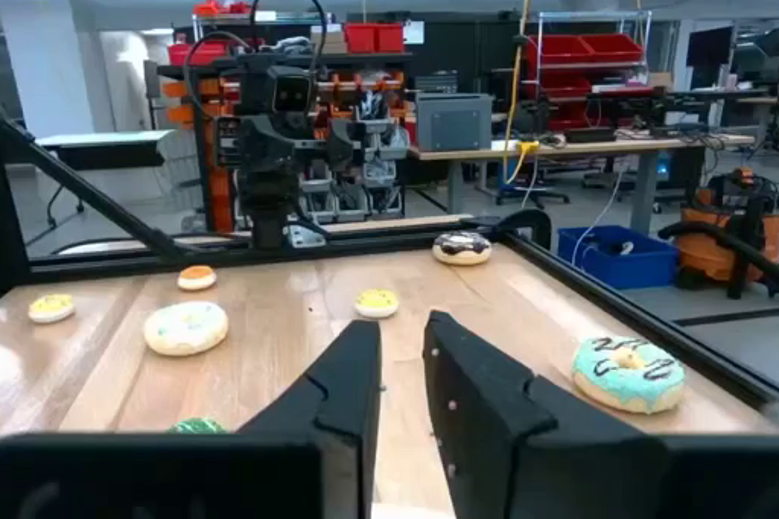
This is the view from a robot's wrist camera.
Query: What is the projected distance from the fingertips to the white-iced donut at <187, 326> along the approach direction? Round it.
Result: 0.32 metres.
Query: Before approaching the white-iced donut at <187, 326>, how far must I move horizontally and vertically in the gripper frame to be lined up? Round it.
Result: Left by 0.17 metres and down by 0.18 metres.
